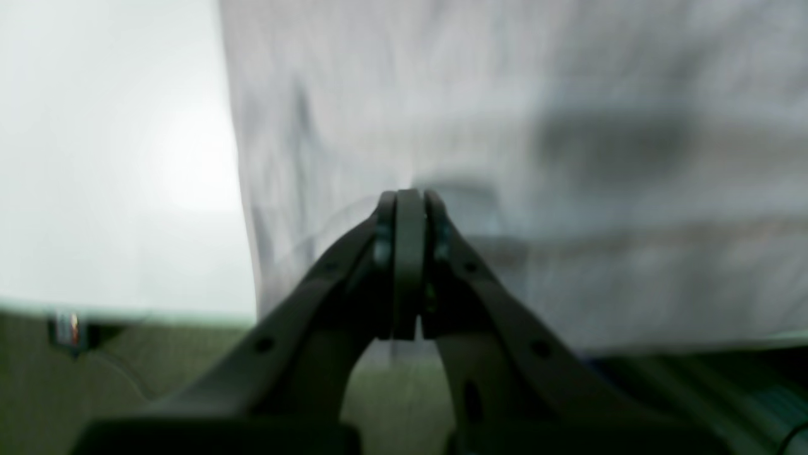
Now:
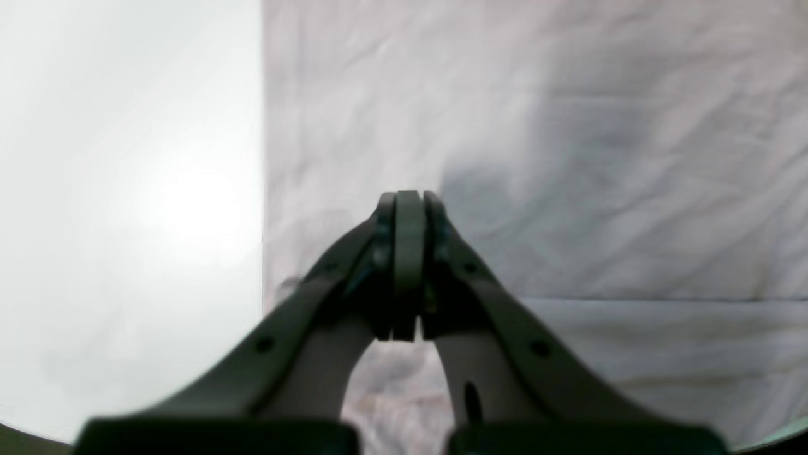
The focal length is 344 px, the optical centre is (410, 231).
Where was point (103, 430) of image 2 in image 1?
on the gripper
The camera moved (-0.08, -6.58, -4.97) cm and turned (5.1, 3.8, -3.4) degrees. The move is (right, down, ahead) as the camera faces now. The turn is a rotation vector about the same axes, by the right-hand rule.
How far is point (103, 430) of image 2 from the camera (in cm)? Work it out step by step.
In image 1: it moves with the camera, so can't triangulate
Depth by eye ~ 3.9 cm
